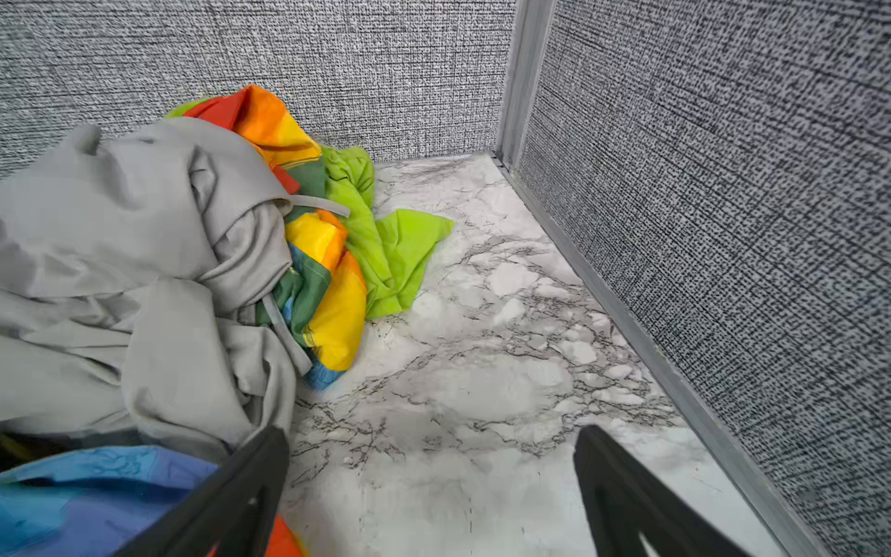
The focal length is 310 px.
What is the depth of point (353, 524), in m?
0.20
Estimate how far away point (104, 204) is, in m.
0.18
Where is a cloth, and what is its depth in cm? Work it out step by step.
Location: (144, 246)
Edge pixels: (148, 126), (148, 442)
Size in the image = 442 - 126 = 316 px
Actual size ≈ 18.6 cm
Depth = focal length × actual size / size in the image = 310 × 18.6 / 316 = 18.2 cm
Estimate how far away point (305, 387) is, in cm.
25.2
